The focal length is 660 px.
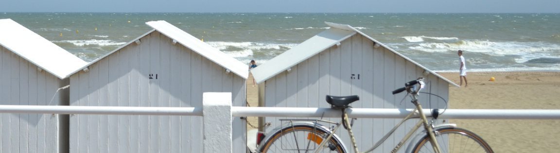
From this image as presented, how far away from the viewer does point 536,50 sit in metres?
37.7

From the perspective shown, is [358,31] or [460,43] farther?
[460,43]

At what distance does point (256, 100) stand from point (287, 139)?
12.4 meters

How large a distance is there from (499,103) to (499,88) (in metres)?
2.90

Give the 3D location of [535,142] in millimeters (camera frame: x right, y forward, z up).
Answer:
(4562, 11773, -1181)

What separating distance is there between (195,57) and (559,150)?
735 centimetres

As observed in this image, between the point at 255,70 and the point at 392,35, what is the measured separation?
43.3m

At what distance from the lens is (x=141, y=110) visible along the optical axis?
3816 millimetres

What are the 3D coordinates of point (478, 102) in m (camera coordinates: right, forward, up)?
(5.26, 17.52, -0.70)

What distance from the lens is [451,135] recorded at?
4.61 meters

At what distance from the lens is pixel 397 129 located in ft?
24.6

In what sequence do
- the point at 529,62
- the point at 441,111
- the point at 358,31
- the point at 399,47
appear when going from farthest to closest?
the point at 399,47
the point at 529,62
the point at 358,31
the point at 441,111

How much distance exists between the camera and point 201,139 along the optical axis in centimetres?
741

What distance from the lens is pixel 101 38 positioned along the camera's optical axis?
45.1 m

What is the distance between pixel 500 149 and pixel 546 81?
12.4 meters

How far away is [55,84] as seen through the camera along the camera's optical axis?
7559 mm

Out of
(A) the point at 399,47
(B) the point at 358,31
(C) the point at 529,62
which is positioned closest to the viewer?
(B) the point at 358,31

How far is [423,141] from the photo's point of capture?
4129 millimetres

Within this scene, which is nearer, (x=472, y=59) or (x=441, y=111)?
(x=441, y=111)

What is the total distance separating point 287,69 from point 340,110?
3.52 meters

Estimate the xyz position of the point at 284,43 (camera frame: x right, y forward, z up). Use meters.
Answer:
(0.27, 42.44, 2.10)

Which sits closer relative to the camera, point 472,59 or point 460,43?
point 472,59

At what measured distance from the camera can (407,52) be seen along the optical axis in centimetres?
3584
